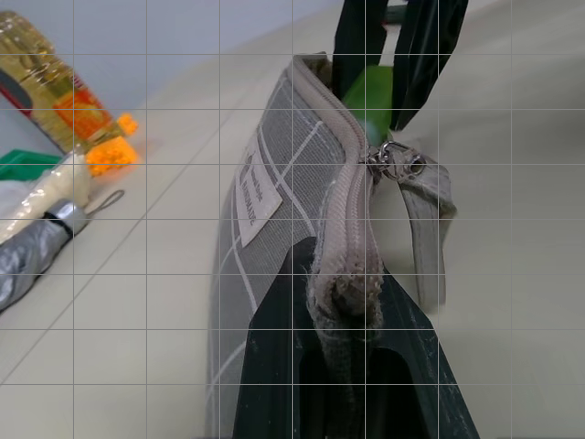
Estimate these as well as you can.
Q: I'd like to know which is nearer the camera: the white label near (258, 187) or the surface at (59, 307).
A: the white label near (258, 187)
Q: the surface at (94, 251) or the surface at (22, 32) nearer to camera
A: the surface at (94, 251)
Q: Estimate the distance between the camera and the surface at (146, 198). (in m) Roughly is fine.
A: 0.37 m
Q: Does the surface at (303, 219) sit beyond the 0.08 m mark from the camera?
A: yes
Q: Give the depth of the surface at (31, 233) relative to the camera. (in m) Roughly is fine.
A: 0.35 m
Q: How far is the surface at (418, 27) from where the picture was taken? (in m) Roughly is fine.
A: 0.13 m
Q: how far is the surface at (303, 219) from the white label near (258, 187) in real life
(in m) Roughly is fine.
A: 0.04 m
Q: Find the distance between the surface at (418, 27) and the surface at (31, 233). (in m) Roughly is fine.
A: 0.38 m
